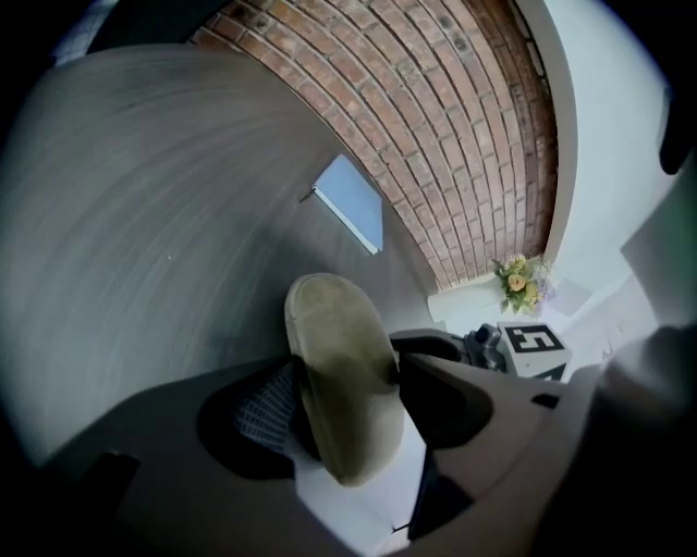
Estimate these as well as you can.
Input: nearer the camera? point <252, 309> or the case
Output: case
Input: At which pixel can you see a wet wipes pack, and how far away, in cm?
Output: wet wipes pack not found
